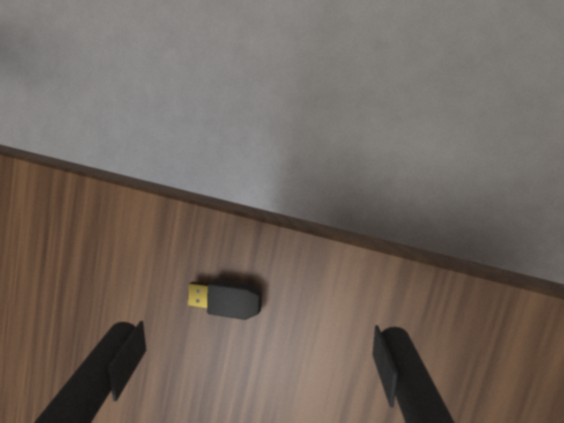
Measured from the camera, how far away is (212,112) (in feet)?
3.766

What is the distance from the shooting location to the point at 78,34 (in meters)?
1.247

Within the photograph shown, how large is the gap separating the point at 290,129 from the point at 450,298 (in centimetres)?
97.3

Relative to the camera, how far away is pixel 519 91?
36.55 inches

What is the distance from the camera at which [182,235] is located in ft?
0.633

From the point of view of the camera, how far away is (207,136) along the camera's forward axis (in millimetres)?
1160

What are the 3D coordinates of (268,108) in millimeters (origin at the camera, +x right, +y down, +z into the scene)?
(-42, -315, 1101)

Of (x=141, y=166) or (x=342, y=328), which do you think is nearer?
(x=342, y=328)

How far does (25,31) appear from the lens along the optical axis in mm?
1302

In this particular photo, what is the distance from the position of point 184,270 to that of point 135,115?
3.855 feet

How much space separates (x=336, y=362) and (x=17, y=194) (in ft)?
0.694

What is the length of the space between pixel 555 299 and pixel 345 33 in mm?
1032

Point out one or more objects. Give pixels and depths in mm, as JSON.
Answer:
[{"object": "USB stick", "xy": [226, 298], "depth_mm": 179}]

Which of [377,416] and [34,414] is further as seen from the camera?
[34,414]

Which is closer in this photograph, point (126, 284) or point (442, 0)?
point (126, 284)

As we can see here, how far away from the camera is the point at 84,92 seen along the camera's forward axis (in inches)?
49.74

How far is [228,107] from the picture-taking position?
44.60 inches

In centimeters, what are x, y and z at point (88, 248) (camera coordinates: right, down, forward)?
(-11.3, 2.1, 20.9)
